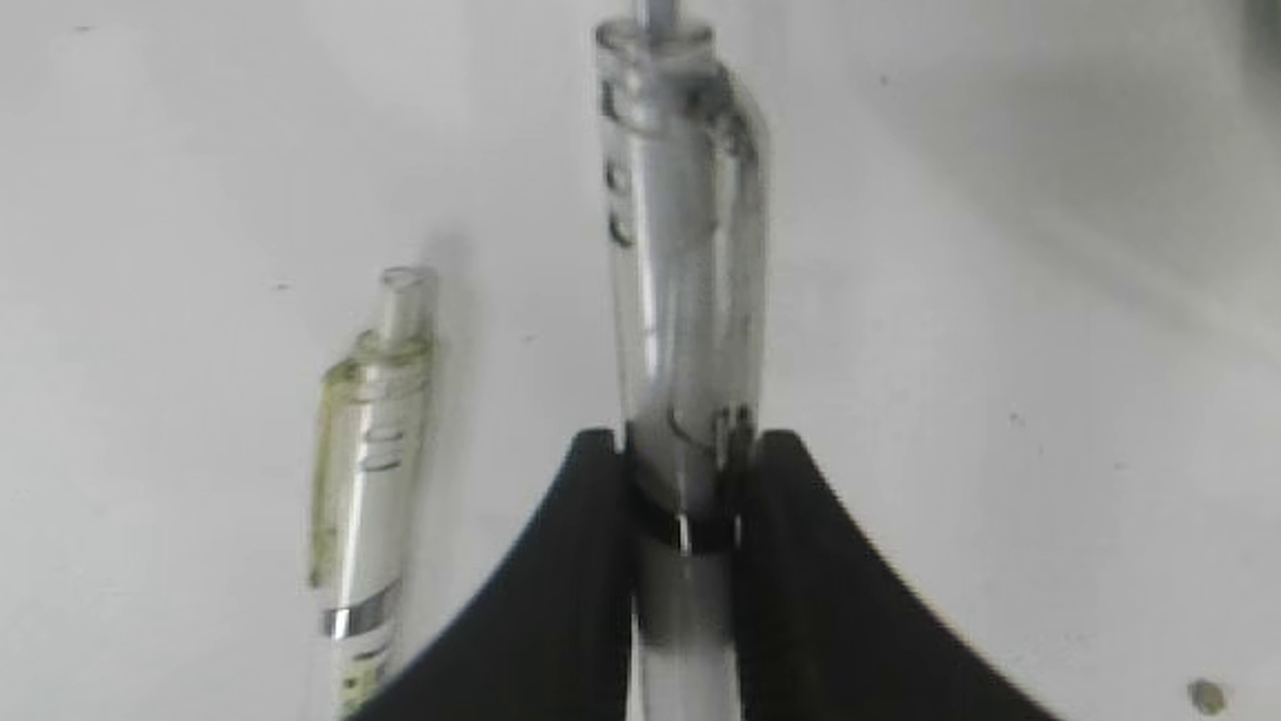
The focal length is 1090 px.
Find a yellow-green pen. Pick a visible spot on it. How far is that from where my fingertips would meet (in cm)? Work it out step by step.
Where the fingertips would meet: pixel (681, 462), depth ~ 12.1 cm
Yellow-green pen: pixel (370, 455), depth ~ 16.4 cm
Forward = object depth - fingertip depth = 16.4 - 12.1 = 4.3 cm
Right of the fingertips ~ -4.7 cm
Down from the fingertips ~ 0.8 cm
Total distance = sqrt(forward**2 + right**2 + down**2) = sqrt(4.3**2 + (-4.7)**2 + 0.8**2) = 6.4 cm
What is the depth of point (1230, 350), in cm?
16.1
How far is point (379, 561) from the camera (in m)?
0.173
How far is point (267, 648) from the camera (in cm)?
18.9
